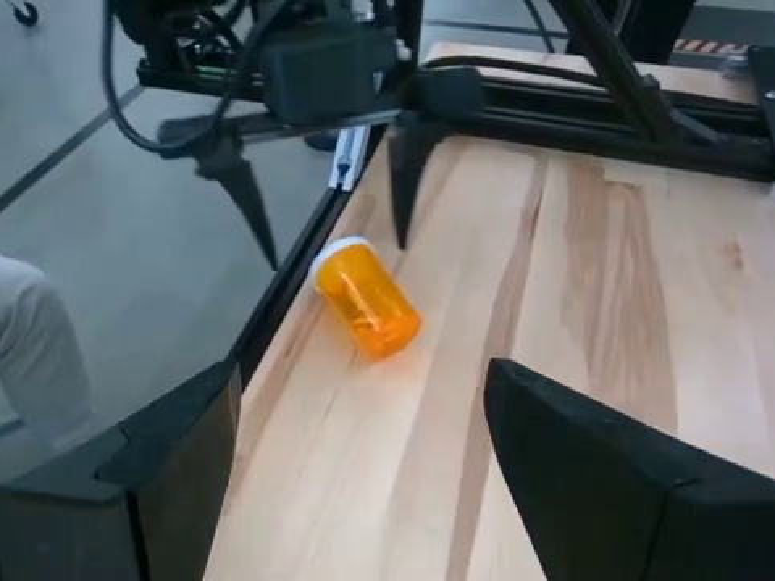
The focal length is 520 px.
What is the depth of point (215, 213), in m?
1.731
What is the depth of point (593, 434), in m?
0.071
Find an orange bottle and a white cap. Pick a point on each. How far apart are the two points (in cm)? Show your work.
Orange bottle: pixel (357, 284), depth ≈ 30.7 cm
White cap: pixel (352, 241), depth ≈ 32.2 cm
Difference in the image plane ≈ 2.7 cm
Depth difference = 32.2 − 30.7 = 1.5 cm
Distance = √(difference in the image plane² + depth difference²) = √(2.7² + 1.5²) = 3.1 cm
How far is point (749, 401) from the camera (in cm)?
28.6
